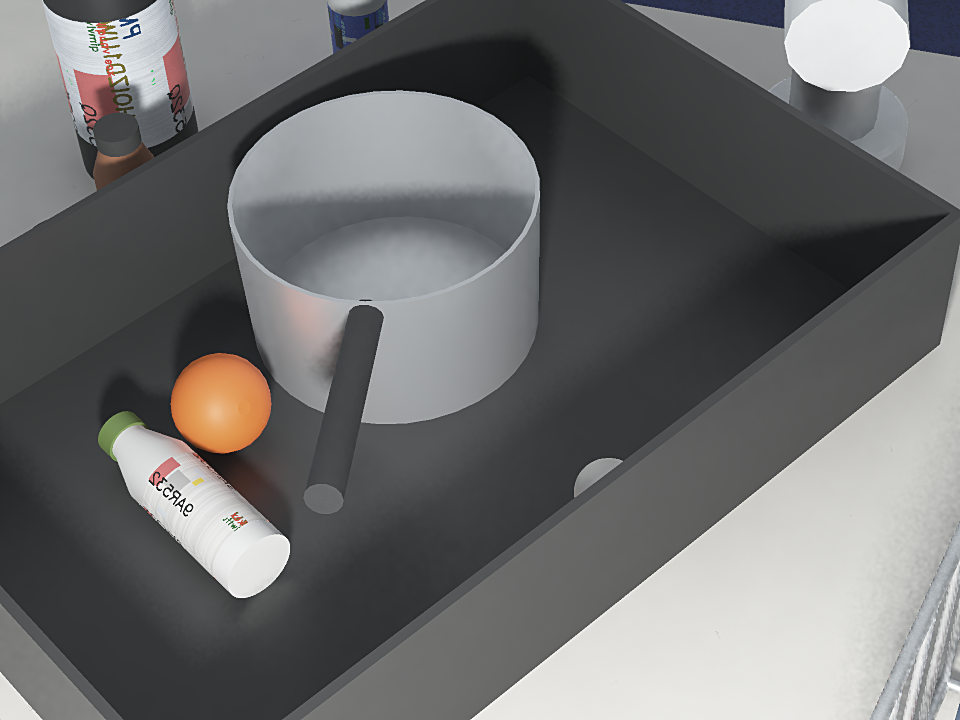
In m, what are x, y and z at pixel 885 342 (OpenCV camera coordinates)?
(0.256, -0.011, 1.239)

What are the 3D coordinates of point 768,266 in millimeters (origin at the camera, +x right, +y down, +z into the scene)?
(199, -65, 1355)

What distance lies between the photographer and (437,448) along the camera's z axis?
125.7 centimetres

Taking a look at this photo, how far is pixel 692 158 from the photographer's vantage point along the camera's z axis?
4.581 ft

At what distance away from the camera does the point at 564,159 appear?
1.438m

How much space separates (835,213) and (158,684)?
0.536 metres

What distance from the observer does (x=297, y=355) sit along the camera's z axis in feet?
4.099

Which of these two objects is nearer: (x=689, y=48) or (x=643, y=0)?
(x=689, y=48)

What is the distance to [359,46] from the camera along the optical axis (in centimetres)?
135.0

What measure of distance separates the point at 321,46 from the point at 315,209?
225 millimetres

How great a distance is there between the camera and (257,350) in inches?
52.03

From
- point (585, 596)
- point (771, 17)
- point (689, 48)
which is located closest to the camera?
point (585, 596)

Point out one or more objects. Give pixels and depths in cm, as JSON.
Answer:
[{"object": "pot", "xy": [387, 237], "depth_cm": 138.4}]

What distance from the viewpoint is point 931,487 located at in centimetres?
122.4

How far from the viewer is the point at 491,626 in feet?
3.538

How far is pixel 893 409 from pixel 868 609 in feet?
0.524

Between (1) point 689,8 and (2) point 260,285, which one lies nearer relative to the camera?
(2) point 260,285

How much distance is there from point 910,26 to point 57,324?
1908mm
